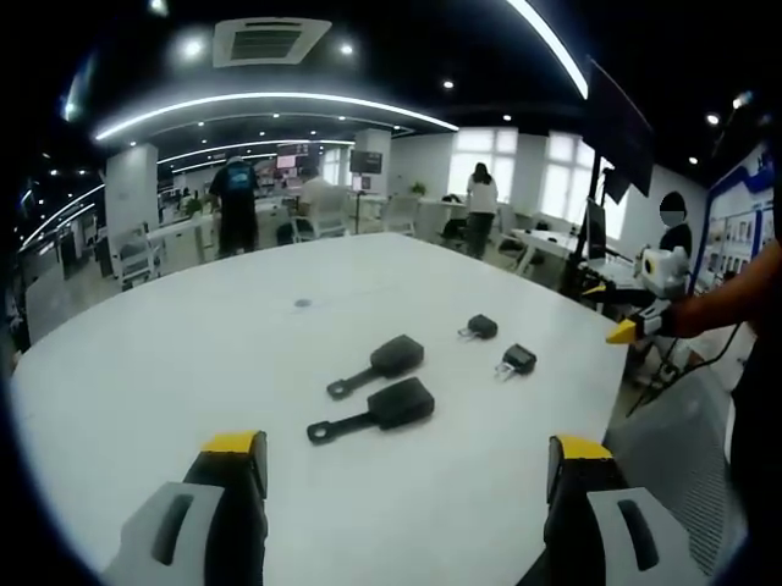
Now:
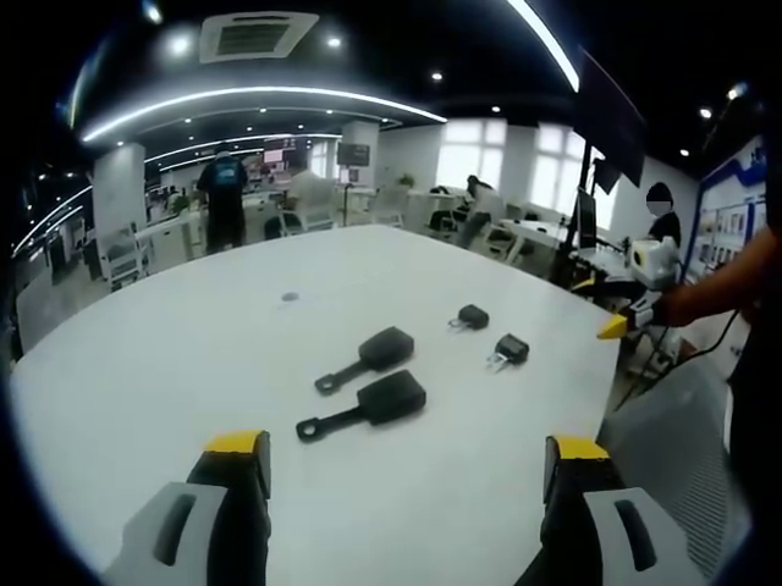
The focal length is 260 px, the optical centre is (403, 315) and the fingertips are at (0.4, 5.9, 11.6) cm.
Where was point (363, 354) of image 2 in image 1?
[374, 361]
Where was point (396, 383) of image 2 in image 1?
[405, 390]
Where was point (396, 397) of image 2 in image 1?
[405, 404]
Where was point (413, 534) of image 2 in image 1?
[417, 534]
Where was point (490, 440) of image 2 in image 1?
[495, 446]
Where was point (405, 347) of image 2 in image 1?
[415, 355]
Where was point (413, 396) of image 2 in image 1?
[422, 402]
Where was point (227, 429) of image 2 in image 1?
[228, 428]
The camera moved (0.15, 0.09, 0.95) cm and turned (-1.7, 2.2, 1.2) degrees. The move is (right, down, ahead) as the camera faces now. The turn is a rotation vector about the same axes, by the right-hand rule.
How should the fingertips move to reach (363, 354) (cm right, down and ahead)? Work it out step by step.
Same point in image 1: (374, 361)
Lens distortion: small
Without the rotation = (374, 361) rotated by (1.7, -2.2, -1.2) degrees = (365, 354)
Shift in x = 365 - 363 = 2 px, too small to triangulate
Depth ~ 36.5 cm
Right of the camera ~ -5.7 cm
Down from the camera ~ 5.6 cm
Offset = (right, down, depth) - fingertips = (-5.7, 5.6, 36.5) - (0.4, 5.9, 11.6) = (-6.1, -0.3, 24.9) cm
Between the fingers? no
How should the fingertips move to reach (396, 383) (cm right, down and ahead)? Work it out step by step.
Same point in image 1: (405, 390)
Lens distortion: small
Without the rotation = (405, 390) rotated by (1.7, -2.2, -1.2) degrees = (397, 382)
Shift in x = 397 - 396 = 1 px, too small to triangulate
Depth ~ 30.6 cm
Right of the camera ~ -0.8 cm
Down from the camera ~ 8.3 cm
Offset = (right, down, depth) - fingertips = (-0.8, 8.3, 30.6) - (0.4, 5.9, 11.6) = (-1.2, 2.4, 19.0) cm
Between the fingers? no
